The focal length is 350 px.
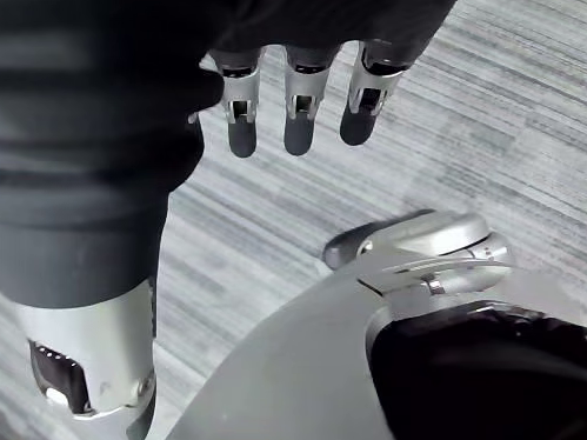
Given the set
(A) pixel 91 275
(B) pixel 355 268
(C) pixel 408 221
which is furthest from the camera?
(C) pixel 408 221

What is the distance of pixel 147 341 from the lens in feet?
0.244

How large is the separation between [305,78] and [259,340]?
0.114 metres

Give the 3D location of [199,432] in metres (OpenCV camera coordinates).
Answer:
(-0.029, 0.066, 0.106)

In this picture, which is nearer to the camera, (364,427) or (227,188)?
(364,427)

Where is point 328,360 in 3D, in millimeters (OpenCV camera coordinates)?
(13, 54, 137)

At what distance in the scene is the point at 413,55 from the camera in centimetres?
13.3

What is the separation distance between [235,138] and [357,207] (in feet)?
1.324

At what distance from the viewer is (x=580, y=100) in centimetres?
53.8

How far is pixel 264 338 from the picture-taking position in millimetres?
150

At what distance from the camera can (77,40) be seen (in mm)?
41

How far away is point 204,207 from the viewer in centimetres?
60.3

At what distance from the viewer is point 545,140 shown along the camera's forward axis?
0.542 m

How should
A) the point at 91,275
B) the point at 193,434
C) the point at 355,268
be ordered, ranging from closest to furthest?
the point at 91,275, the point at 193,434, the point at 355,268

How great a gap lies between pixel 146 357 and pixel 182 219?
0.558 m

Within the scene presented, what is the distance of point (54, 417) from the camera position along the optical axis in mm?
649

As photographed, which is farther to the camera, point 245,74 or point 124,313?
point 245,74

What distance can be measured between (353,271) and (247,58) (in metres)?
0.125

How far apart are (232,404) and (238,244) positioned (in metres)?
0.487

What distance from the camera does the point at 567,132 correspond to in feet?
1.771

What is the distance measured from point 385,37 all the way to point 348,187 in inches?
18.41

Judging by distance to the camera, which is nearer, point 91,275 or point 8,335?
point 91,275

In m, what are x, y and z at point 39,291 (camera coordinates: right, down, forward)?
(-0.043, 0.012, 0.055)
